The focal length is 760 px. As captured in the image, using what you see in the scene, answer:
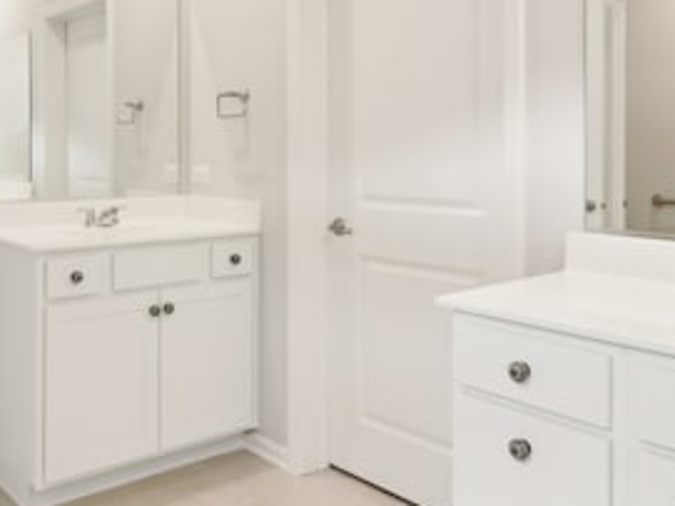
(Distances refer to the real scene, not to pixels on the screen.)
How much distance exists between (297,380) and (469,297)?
4.34 ft

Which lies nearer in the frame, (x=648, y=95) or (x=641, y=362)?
(x=641, y=362)

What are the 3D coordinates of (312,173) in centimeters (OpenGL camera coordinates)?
(-10, 31, -286)

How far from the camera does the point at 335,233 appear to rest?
288 centimetres

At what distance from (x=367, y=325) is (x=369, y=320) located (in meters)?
0.03

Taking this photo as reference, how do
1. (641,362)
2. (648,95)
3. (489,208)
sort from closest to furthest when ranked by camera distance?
(641,362) < (648,95) < (489,208)

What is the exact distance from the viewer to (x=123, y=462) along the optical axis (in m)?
2.73

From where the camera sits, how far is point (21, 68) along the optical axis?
2.84 meters

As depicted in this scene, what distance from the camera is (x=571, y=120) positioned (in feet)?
6.86

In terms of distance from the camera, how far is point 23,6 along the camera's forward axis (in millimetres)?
2809

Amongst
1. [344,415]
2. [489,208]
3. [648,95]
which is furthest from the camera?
[344,415]

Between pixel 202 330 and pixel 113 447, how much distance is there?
1.71 feet

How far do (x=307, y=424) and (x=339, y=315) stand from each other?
1.41 feet

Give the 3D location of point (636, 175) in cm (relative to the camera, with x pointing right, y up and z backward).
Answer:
(75, 21, -201)

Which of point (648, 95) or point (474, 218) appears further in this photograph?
point (474, 218)

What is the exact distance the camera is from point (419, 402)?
2707 millimetres

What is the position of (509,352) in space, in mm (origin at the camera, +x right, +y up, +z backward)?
(350, -199, -1674)

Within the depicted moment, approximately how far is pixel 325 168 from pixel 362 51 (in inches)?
18.3

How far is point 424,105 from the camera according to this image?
255 centimetres

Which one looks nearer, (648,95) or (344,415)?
(648,95)

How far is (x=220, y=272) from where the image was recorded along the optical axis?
9.63 feet

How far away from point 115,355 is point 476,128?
146 cm

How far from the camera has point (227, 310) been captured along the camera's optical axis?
2988 mm
